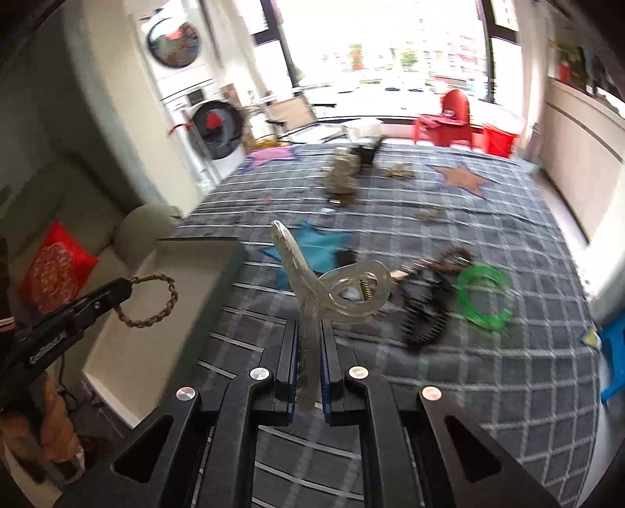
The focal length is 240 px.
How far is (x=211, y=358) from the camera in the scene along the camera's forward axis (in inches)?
9.97

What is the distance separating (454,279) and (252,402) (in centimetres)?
26.4

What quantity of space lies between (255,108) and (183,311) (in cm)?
188.6

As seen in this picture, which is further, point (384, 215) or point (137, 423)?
point (384, 215)

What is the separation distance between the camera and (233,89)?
5.332 feet

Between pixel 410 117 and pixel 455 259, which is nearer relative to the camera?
pixel 455 259

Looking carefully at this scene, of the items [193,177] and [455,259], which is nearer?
[455,259]

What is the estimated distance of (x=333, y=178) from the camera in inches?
15.39

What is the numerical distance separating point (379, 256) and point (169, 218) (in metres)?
0.64

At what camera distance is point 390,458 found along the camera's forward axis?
0.04 meters

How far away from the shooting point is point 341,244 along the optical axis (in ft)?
1.07

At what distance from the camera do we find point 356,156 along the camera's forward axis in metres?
0.39

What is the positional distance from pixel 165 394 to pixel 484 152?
2.14 m

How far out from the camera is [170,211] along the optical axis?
670 millimetres

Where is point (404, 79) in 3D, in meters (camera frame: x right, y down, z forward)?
(0.826, -1.571, 1.436)

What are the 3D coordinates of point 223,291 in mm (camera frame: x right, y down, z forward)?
(-107, 31, 298)

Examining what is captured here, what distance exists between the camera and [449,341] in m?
0.20

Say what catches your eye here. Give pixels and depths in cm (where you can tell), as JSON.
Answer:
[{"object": "green ring", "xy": [484, 295]}, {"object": "bracelet", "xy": [156, 301]}, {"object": "grey checked bedspread", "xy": [469, 391], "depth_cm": 16.5}, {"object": "black comb clip", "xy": [426, 317], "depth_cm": 22.5}]
